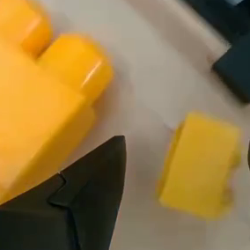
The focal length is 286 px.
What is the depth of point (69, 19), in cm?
14.0
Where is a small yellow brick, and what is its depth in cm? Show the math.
Position in the image: (199, 164)
Edges: (188, 213), (217, 119)
Span in the image = √((217 − 188)² + (213 − 119)²) = 98 px
True span ≈ 3.2 cm
Depth = focal length × true span ÷ span in the image = 286 × 3.2 ÷ 98 = 9.3 cm
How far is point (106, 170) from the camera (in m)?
0.078
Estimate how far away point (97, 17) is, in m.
0.142
